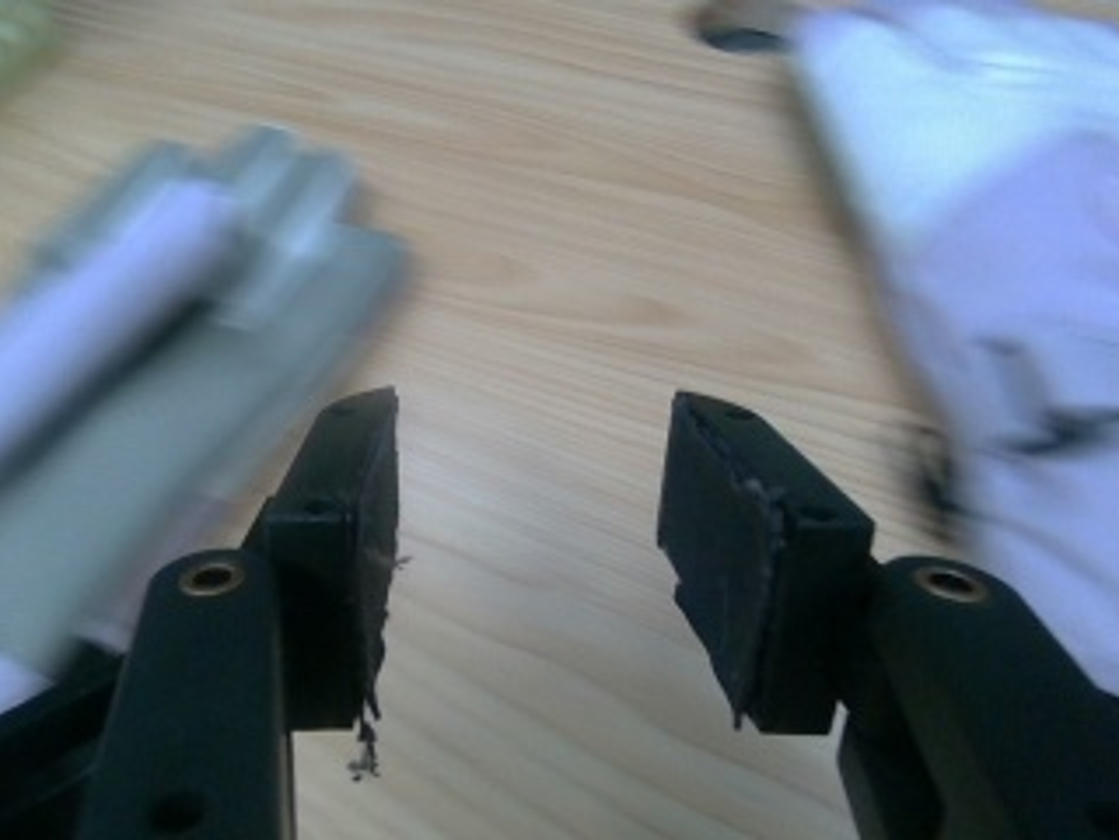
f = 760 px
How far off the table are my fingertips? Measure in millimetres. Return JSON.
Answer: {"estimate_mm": 81}
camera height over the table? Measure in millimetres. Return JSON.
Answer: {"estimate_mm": 178}
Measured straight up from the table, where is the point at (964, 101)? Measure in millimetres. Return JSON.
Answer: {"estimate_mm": 39}
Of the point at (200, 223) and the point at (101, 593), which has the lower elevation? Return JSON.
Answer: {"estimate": "point at (101, 593)"}
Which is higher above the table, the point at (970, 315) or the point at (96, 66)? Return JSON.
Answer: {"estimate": "point at (970, 315)"}
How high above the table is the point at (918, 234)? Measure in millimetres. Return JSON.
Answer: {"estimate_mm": 27}
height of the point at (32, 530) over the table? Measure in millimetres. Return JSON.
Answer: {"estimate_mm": 33}
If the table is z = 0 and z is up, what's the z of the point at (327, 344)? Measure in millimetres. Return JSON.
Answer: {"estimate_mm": 18}
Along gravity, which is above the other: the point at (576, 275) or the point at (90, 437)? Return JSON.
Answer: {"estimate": "point at (90, 437)"}
